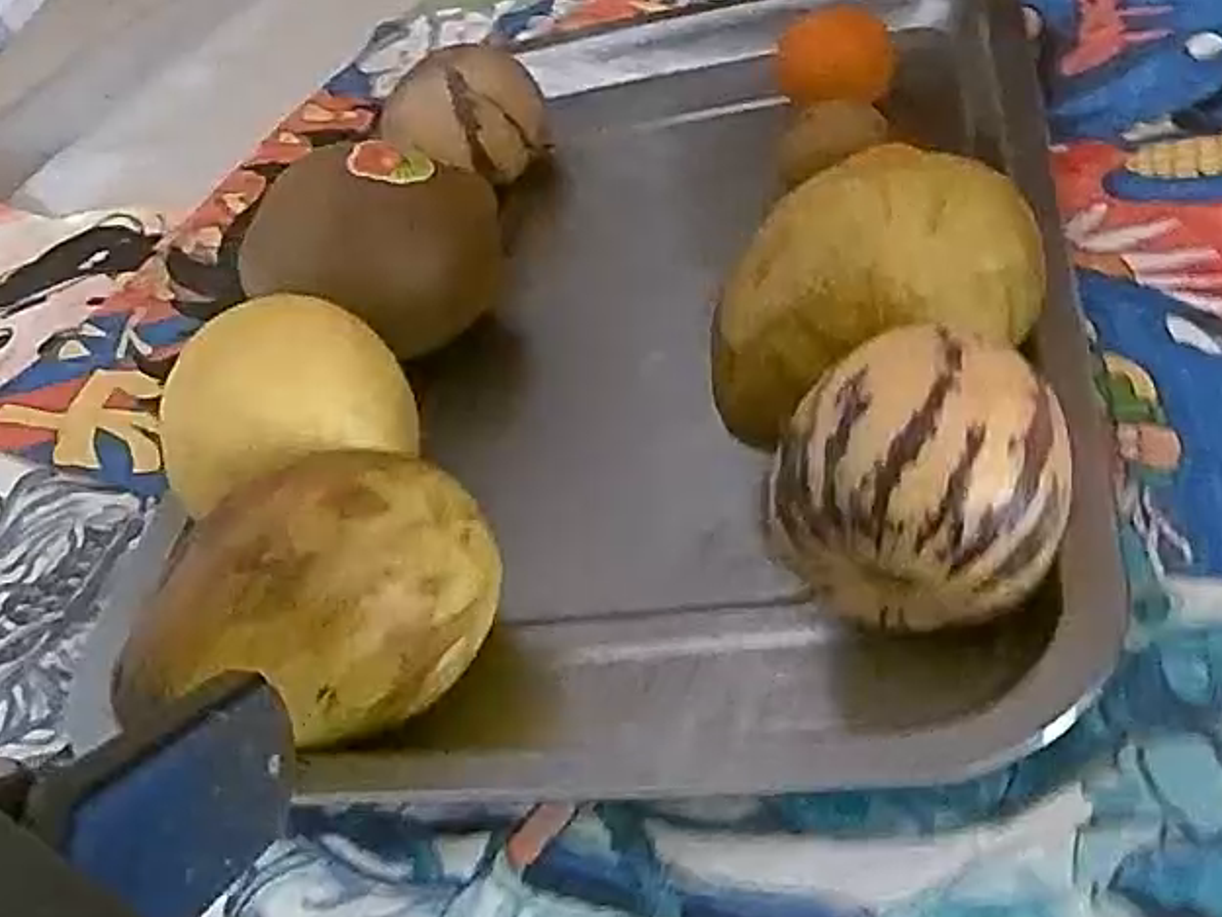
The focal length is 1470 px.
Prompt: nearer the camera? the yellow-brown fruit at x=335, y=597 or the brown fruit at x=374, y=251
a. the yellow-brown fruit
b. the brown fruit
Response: a.

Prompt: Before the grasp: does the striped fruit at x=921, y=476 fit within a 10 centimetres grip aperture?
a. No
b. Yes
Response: b.

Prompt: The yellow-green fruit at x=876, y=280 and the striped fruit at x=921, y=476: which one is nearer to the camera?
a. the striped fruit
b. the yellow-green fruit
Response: a.

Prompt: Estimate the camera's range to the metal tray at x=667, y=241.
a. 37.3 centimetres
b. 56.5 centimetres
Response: a.

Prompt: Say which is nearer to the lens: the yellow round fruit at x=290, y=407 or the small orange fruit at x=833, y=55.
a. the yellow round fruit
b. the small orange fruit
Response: a.

